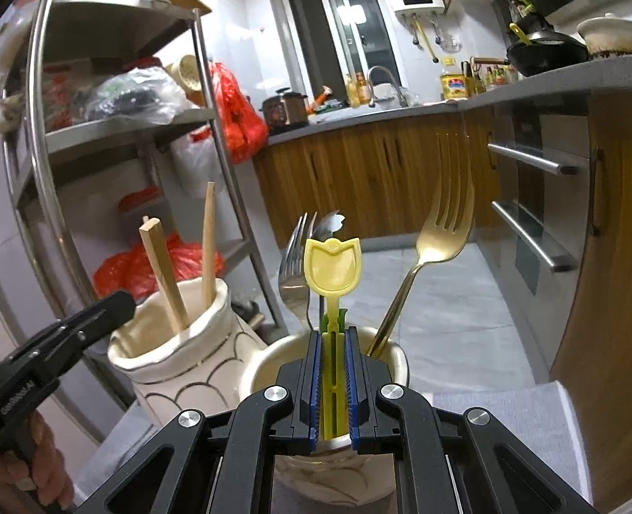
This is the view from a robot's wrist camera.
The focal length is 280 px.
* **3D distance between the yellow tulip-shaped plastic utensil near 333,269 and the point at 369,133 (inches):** 55
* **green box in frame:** no
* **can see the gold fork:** yes
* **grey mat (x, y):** 507,416
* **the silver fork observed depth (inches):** 6
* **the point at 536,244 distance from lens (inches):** 20
